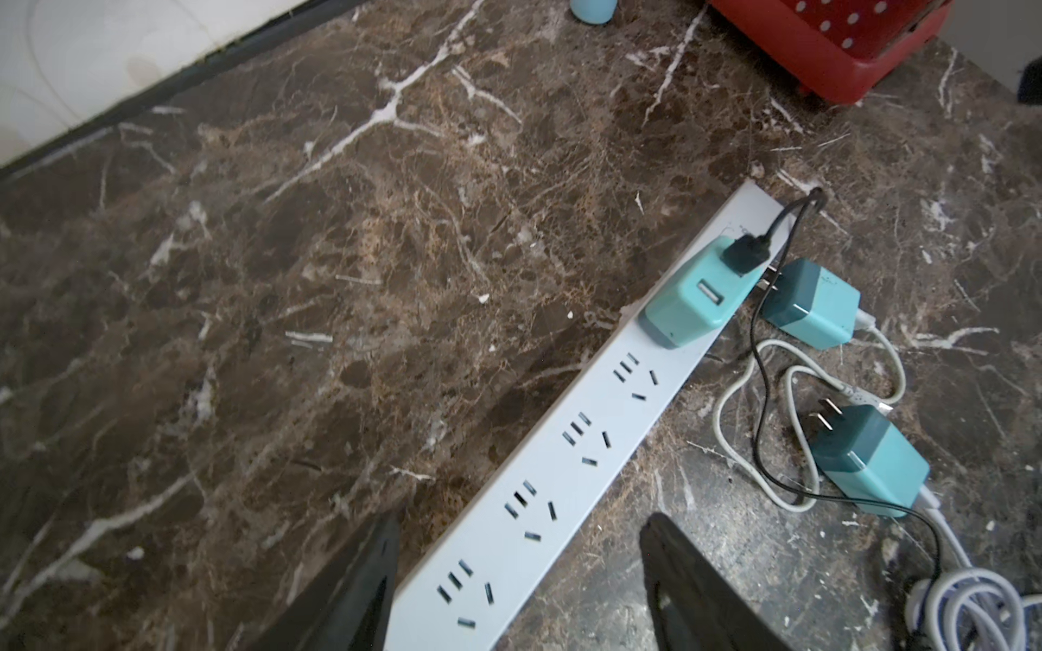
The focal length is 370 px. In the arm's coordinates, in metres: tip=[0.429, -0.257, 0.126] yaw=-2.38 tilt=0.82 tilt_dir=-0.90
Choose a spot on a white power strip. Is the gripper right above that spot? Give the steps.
White power strip: at (468, 588)
Going straight down, the gripper lands at: (499, 502)
Error right in the picture ≈ -0.013 m
Error up in the picture ≈ -0.033 m
Picture right, in the arm's axes = (cos(yaw), sin(yaw)) = (cos(-2.38), sin(-2.38)) = (-0.724, -0.690)
Picture up, in the arm's axes = (-sin(yaw), cos(yaw)) = (0.690, -0.724)
Move = error right × picture right + error up × picture up = -0.013 × (-0.724, -0.690) + (-0.033) × (0.690, -0.724) = (-0.013, 0.033) m
Target = tip + move = (0.429, -0.257) + (-0.013, 0.033) = (0.416, -0.224) m
Distance to move = √((-0.013)² + 0.033²) = 0.035 m
Lined up (within 0.02 m)? 0.035 ≥ 0.02, so no
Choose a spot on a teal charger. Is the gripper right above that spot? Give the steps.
Teal charger: at (863, 453)
Going straight down, the gripper lands at: (499, 502)
Error right in the picture ≈ 0.206 m
Error up in the picture ≈ 0.020 m
Picture right, in the arm's axes = (cos(yaw), sin(yaw)) = (cos(-2.38), sin(-2.38)) = (-0.724, -0.690)
Picture up, in the arm's axes = (-sin(yaw), cos(yaw)) = (0.690, -0.724)
Move = error right × picture right + error up × picture up = 0.206 × (-0.724, -0.690) + 0.020 × (0.690, -0.724) = (-0.135, -0.157) m
Target = tip + move = (0.429, -0.257) + (-0.135, -0.157) = (0.294, -0.414) m
Distance to move = √((-0.135)² + (-0.157)²) = 0.207 m
Lined up (within 0.02 m)? 0.207 ≥ 0.02, so no
